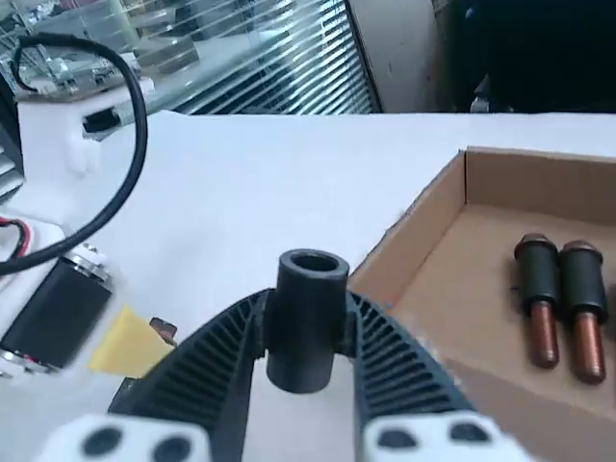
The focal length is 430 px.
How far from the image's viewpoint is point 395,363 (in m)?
0.094

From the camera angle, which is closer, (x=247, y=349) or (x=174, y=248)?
(x=247, y=349)

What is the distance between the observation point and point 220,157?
0.464 meters

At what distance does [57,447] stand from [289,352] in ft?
0.193

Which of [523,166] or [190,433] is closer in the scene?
[190,433]

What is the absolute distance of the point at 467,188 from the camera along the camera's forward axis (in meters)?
0.290

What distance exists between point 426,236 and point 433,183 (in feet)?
0.113

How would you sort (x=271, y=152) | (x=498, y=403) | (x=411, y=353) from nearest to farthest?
(x=411, y=353), (x=498, y=403), (x=271, y=152)

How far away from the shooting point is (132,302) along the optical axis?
12.10 inches

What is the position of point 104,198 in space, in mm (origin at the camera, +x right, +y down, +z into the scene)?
(-225, -34, 459)

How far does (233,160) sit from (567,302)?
1.108ft

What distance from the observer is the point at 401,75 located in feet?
4.501

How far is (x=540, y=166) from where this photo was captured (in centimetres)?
25.1

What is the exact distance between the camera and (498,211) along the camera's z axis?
0.279 m

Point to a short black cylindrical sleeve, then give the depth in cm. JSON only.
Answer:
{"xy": [310, 337], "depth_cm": 11.4}

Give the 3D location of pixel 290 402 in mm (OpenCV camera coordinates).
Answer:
(-14, 83, 212)

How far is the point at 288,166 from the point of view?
0.405 metres

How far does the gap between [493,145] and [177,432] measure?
0.330 meters
